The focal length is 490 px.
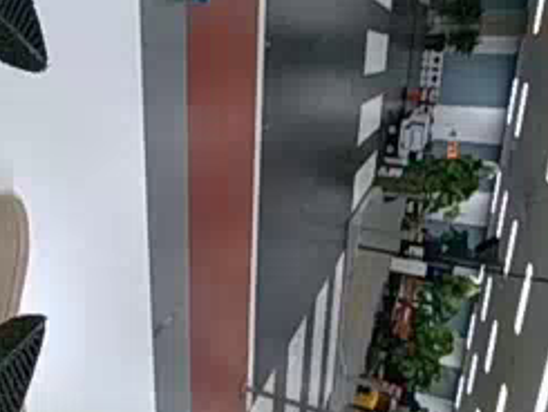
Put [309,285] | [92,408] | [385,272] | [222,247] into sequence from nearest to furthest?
[92,408] → [222,247] → [309,285] → [385,272]

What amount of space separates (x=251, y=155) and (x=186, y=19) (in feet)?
3.692

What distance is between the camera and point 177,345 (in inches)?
98.75

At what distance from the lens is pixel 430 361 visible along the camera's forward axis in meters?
10.349

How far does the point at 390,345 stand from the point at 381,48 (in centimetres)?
634.6

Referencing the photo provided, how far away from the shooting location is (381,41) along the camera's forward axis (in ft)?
23.787

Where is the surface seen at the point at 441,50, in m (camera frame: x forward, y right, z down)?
(13.725, 4.647, -4.344)

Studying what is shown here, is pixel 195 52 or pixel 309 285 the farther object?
pixel 309 285

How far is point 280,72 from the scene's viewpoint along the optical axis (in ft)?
11.107

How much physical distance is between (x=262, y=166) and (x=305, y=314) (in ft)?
7.253

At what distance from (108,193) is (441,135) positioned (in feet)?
48.704

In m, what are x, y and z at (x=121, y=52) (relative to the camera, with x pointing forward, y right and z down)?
(0.434, -0.141, -0.142)

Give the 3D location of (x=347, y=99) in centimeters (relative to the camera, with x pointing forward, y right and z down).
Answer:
(559.3, 83.4, -122.0)

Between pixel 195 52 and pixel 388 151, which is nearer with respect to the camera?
pixel 195 52

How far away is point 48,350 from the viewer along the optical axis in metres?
0.400

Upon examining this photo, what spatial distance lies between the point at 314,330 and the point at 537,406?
10.904ft

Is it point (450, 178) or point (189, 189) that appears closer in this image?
point (189, 189)

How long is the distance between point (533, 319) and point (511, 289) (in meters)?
2.054

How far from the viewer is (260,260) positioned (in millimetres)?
3536

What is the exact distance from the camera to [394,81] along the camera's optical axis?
30.583ft

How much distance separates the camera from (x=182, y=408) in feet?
8.687

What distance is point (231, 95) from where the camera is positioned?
106.23 inches

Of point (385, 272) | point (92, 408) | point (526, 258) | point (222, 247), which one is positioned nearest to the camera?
point (92, 408)
